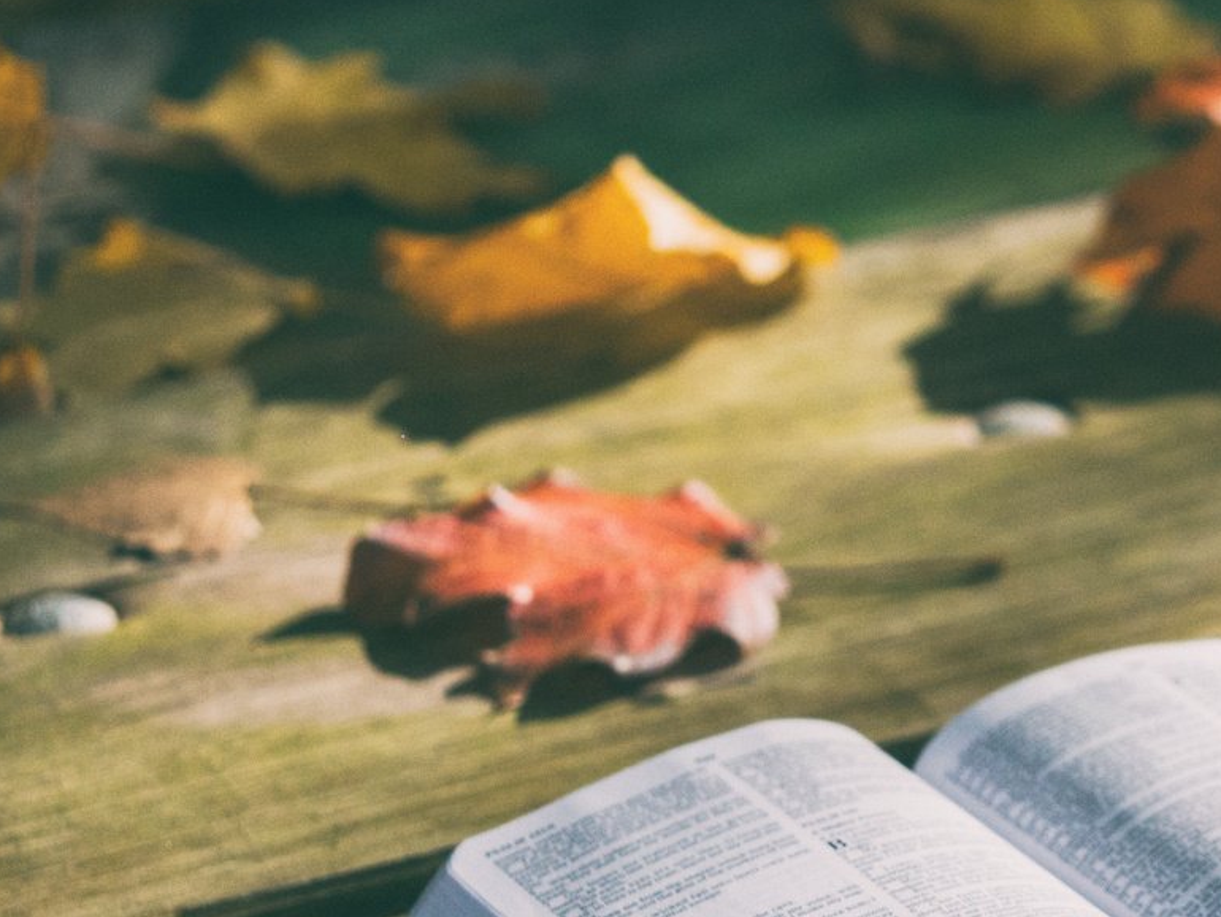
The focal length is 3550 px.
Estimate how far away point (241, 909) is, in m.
0.679
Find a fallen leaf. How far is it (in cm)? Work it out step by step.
Pixel: (601, 270)
Edge pixels: (387, 278), (836, 253)
Apparent size = √((836 - 387)² + (278 - 253)²) = 450 px
Actual size ≈ 11.4 cm
Distance from the camera = focal length · actual size / apparent size = 3550 · 11.4 / 450 = 89.9 cm
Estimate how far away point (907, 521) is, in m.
0.819
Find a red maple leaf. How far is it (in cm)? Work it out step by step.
Pixel: (574, 578)
Edge pixels: (348, 578), (784, 578)
Apparent size = 784 - 348 = 436 px
Actual size ≈ 9.5 cm
Distance from the camera = focal length · actual size / apparent size = 3550 · 9.5 / 436 = 77.4 cm
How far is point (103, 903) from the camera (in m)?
0.681
